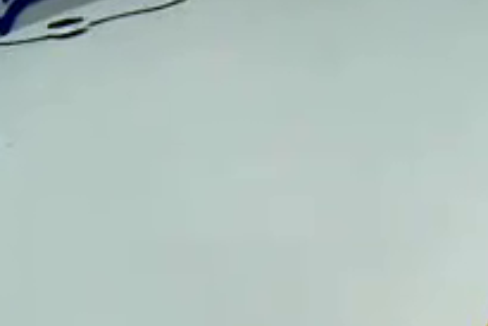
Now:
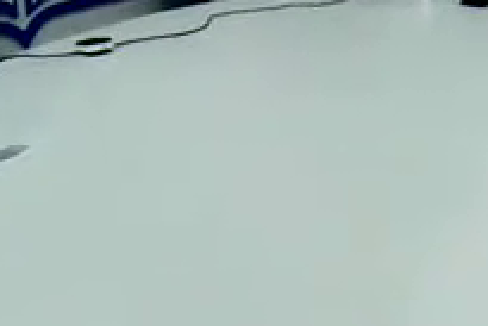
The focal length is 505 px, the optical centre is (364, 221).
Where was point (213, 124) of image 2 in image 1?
[191, 108]
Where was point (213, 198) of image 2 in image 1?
[191, 201]
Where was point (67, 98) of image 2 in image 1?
[34, 88]
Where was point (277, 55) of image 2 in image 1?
[261, 25]
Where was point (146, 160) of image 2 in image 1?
[115, 157]
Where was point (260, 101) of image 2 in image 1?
[244, 77]
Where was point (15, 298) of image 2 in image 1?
out of view
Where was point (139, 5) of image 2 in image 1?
out of view
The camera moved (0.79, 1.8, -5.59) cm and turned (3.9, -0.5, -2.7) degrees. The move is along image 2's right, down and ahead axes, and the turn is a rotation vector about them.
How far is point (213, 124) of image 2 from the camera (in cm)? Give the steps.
Match in image 1: (191, 108)
Lens distortion: too large to triangulate
Estimated depth ≈ 44.1 cm
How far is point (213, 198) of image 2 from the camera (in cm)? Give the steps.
Match in image 1: (191, 201)
Lens distortion: too large to triangulate
Estimated depth ≈ 32.5 cm
